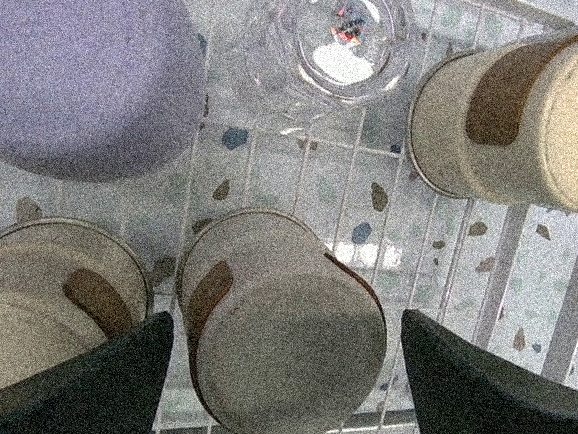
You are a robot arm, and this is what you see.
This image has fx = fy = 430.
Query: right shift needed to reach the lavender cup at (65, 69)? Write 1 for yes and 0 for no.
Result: 0
